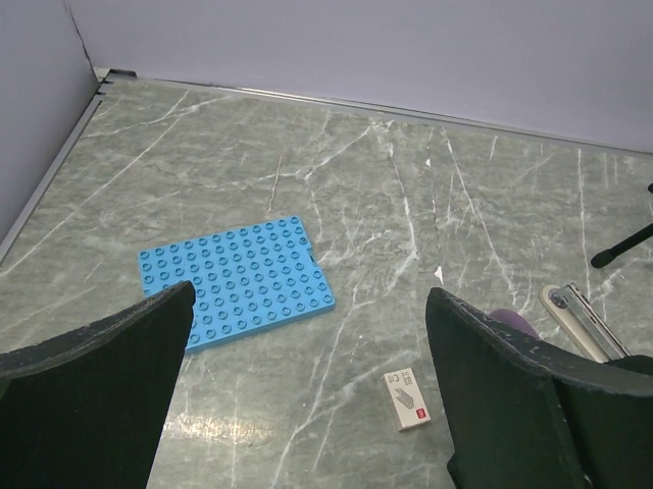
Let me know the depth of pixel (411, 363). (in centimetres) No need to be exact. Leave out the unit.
43
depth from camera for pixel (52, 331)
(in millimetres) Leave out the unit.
405
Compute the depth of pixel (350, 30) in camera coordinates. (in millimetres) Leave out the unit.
585
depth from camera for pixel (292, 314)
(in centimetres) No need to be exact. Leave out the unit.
43
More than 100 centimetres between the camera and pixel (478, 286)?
No.
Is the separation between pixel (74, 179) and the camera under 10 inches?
No.
